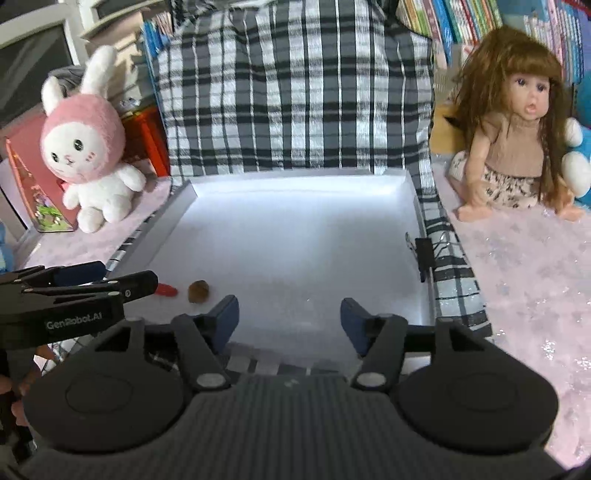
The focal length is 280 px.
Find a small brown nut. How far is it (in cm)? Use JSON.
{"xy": [198, 290], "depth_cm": 24.3}
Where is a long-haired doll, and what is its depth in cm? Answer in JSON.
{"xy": [499, 177], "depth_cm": 27.3}
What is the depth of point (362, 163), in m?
0.353
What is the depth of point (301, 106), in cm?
33.6
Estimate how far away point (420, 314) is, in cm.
19.6
